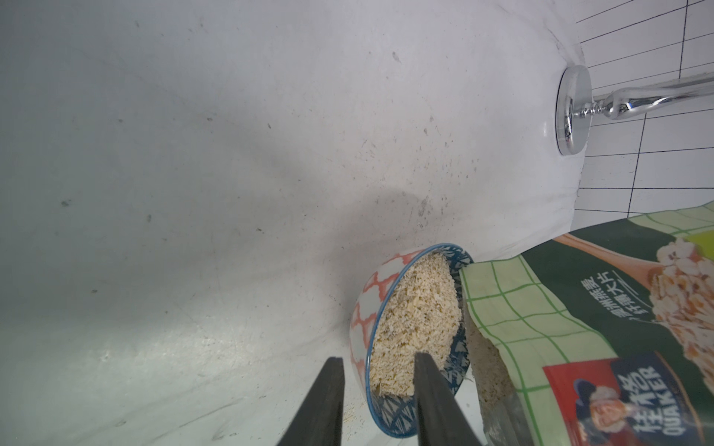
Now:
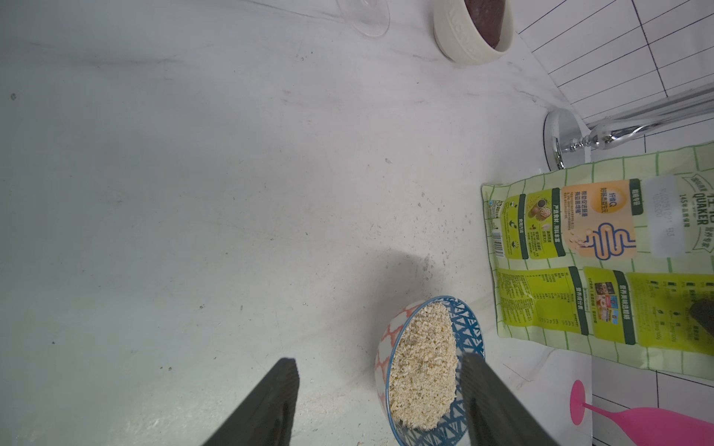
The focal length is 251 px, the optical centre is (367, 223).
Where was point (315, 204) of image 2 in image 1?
[287, 84]
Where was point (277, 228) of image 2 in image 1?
[222, 103]
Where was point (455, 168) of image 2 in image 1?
[470, 99]
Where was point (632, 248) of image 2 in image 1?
moved
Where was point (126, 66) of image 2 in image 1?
out of view
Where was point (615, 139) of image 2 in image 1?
[630, 109]
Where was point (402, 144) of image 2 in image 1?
[417, 39]
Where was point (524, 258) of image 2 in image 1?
moved
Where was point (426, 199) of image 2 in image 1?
[434, 126]
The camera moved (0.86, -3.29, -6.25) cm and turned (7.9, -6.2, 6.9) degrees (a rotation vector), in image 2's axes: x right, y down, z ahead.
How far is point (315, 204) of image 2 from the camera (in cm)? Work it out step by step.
In image 1: (287, 84)
Lens distortion: small, but non-square pixels can throw off triangulation
Depth ≈ 21.7 cm
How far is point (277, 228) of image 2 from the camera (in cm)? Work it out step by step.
In image 1: (222, 103)
Lens distortion: small, but non-square pixels can throw off triangulation
Depth ≈ 19.8 cm
